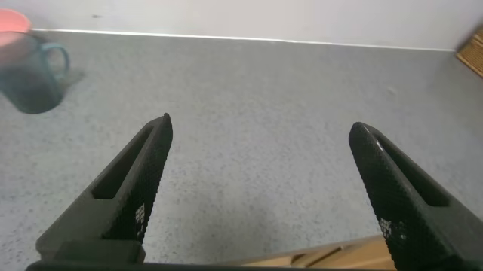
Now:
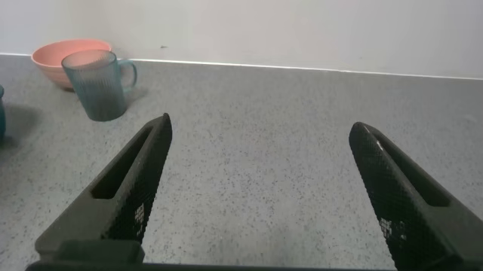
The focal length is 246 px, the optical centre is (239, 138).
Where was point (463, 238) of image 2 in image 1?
on the gripper
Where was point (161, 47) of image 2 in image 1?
[94, 16]
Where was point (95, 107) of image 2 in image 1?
[25, 98]
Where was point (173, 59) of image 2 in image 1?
[110, 30]
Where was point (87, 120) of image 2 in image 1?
[16, 114]
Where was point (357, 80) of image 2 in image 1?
[302, 52]
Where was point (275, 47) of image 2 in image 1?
[222, 17]
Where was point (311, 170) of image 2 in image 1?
[257, 152]
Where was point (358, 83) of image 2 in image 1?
[303, 55]
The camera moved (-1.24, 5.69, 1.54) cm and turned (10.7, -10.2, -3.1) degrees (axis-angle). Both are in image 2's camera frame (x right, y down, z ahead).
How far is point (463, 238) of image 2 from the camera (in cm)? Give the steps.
Same point in image 1: it moves with the camera, so can't triangulate
Depth by eye: about 6.6 cm
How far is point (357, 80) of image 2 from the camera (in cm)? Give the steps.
Same point in image 1: (302, 52)
Lens distortion: small
Corrected for the turn = (302, 52) rotated by (-10.7, 10.2, 3.1) degrees = (351, 102)
Shift in y = 102 - 80 = 22 px
Pixels from centre = 102 - 138 = -36 px
Depth = (focal length * move down - pixels from centre * move ahead) / shift = (246 * 5.69 - (-36) * 1.54) / 22 = (1399.74 - (-55.44)) / 22 = 1455.18 / 22 = 66.1 cm
